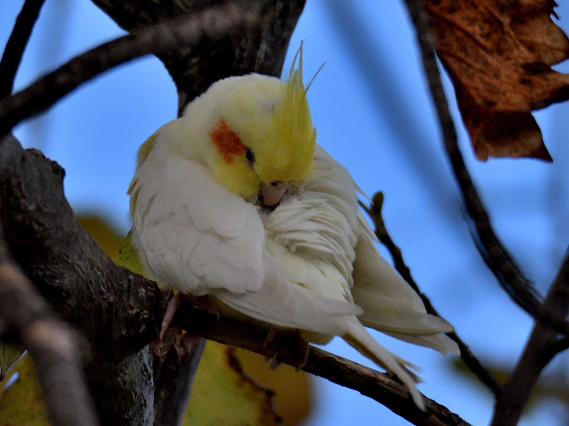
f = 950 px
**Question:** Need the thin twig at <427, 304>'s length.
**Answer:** About 7.9 centimeters

